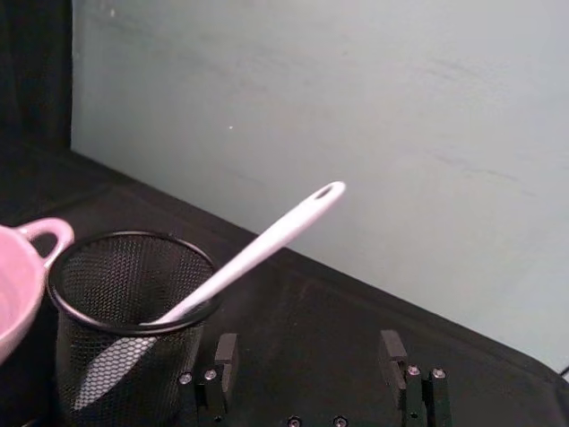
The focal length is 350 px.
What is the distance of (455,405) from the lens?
0.314 meters

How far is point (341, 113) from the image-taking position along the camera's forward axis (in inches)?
27.05

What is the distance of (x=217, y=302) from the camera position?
188mm

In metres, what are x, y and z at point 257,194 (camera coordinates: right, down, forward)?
(-0.061, -0.044, 0.800)

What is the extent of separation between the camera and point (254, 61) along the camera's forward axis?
0.702 metres

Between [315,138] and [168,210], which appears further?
[315,138]

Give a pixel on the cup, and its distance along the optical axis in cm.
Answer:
(133, 328), 15.5 cm

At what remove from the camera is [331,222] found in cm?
77.1

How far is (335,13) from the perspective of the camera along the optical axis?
0.630 meters

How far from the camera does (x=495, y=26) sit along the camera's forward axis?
56.7cm

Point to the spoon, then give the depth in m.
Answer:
[258, 248], 0.179 m

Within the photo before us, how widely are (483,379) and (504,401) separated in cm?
2.4

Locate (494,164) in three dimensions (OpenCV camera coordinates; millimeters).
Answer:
(383, -89, 640)

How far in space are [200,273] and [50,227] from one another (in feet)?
0.386

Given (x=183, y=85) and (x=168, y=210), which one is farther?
(x=183, y=85)

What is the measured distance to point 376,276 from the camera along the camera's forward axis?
788mm

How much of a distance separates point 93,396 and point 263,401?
0.444 ft

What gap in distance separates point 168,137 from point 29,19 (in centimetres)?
36.2

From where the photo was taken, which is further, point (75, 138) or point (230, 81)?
point (75, 138)
